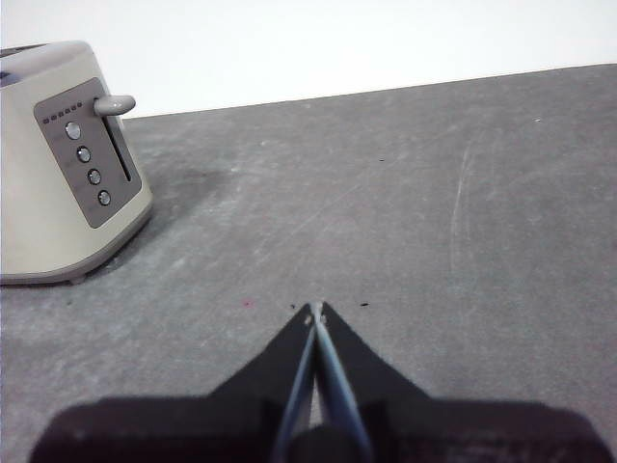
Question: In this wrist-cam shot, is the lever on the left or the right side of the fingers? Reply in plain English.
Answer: Left!

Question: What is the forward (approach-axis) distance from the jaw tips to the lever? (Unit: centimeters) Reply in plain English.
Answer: Roughly 27.6 cm.

